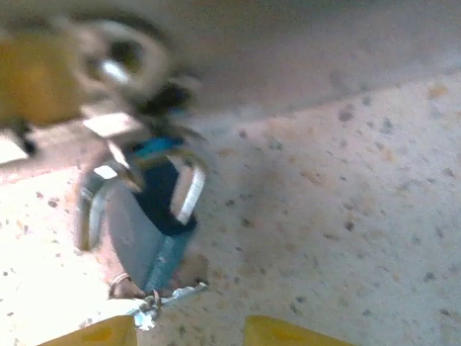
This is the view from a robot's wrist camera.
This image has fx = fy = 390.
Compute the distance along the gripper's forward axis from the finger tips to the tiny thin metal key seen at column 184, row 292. Approximately 1.4cm
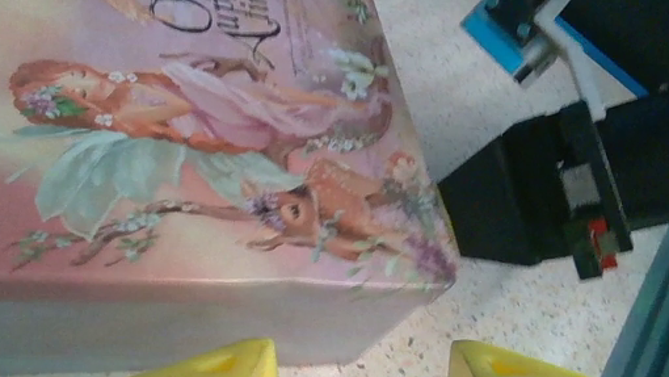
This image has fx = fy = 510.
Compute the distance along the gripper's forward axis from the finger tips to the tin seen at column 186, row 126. Approximately 10.8cm
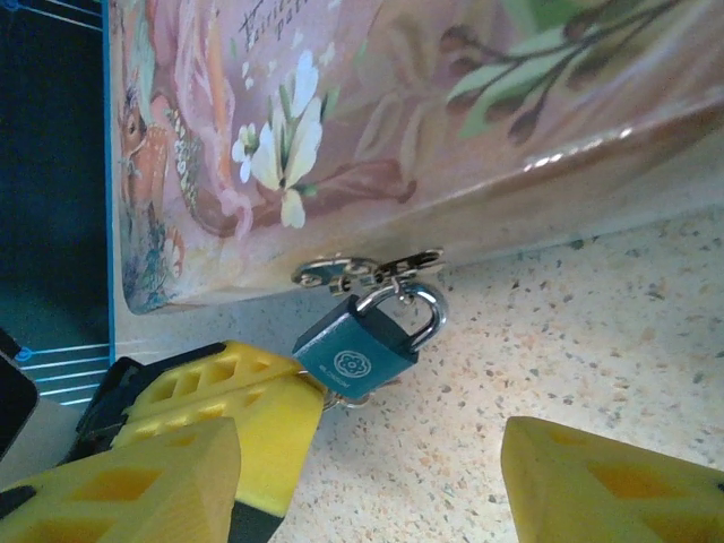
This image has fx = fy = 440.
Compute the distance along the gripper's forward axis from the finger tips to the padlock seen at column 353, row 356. Approximately 2.6cm
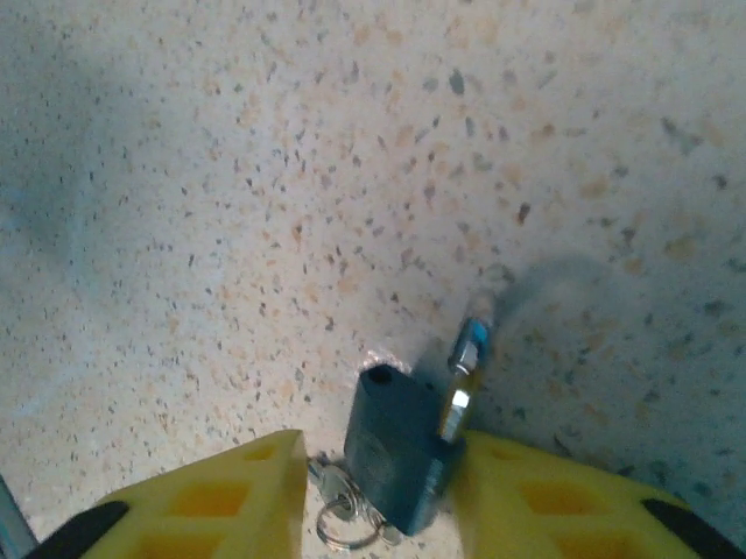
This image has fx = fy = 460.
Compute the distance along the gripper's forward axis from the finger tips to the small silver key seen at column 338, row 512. Approximately 0.9cm
